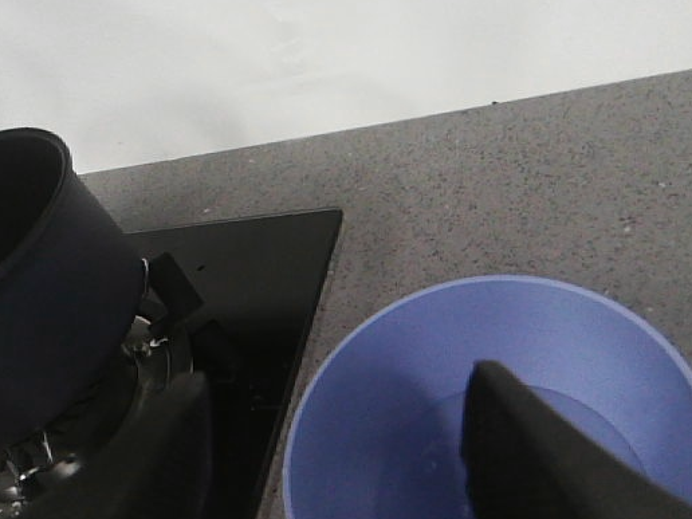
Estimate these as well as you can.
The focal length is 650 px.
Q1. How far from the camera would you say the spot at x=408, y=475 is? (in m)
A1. 0.298 m

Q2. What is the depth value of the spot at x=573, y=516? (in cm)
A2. 7.1 cm

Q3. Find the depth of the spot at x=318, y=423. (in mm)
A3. 272 mm

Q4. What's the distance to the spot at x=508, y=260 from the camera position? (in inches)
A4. 15.2 in

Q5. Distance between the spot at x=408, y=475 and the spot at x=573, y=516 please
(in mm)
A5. 237 mm

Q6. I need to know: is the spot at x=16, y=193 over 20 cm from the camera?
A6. yes

